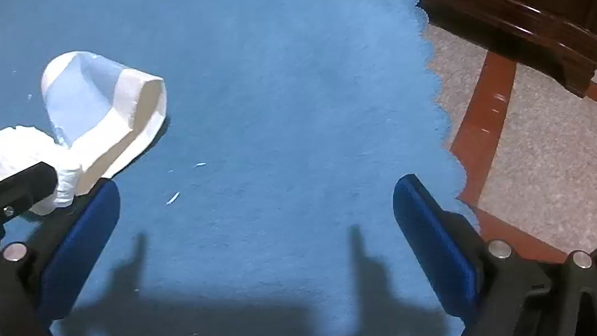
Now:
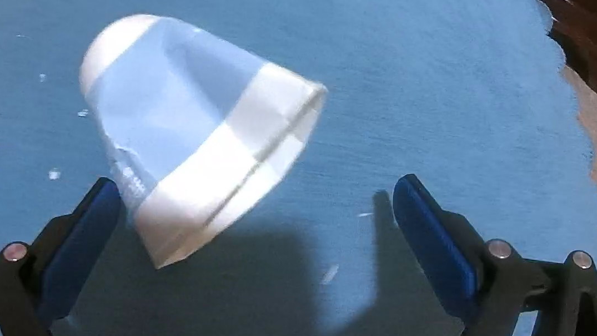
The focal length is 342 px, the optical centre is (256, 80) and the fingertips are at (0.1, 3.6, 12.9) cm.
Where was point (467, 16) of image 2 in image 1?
[331, 30]
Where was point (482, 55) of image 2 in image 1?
[332, 58]
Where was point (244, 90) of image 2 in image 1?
[115, 87]
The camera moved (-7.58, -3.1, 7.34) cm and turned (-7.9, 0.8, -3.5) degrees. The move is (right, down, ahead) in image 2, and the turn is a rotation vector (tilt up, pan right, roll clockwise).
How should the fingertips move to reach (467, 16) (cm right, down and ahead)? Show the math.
Same point in image 1: (331, 30)
Lens distortion: too large to triangulate
Depth ≈ 18.3 cm
Right of the camera ≈ 13.3 cm
Down from the camera ≈ -4.0 cm
Offset = (right, down, depth) − fingertips = (13.3, -4.0, 18.3) − (0.1, 3.6, 12.9) = (13.2, -7.6, 5.4) cm
Between the fingers? no
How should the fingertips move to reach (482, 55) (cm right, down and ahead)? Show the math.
Same point in image 1: (332, 58)
Lens distortion: too large to triangulate
Depth ≈ 16.4 cm
Right of the camera ≈ 12.9 cm
Down from the camera ≈ -1.5 cm
Offset = (right, down, depth) − fingertips = (12.9, -1.5, 16.4) − (0.1, 3.6, 12.9) = (12.8, -5.1, 3.5) cm
Between the fingers? no
